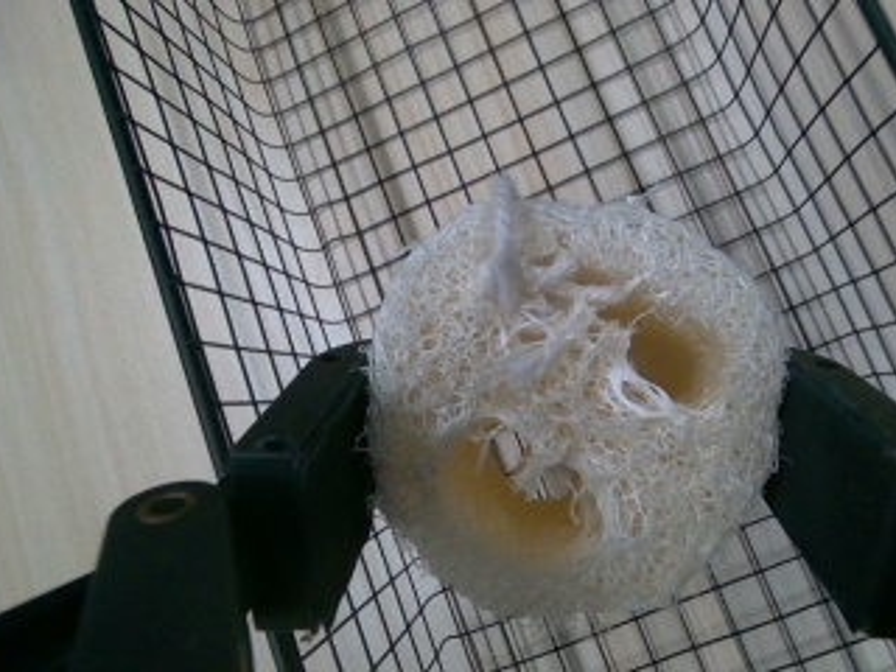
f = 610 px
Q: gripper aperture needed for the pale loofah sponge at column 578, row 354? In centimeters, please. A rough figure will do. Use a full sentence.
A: A gripper closing on the pale loofah sponge at column 578, row 354 needs an opening of about 5 cm.
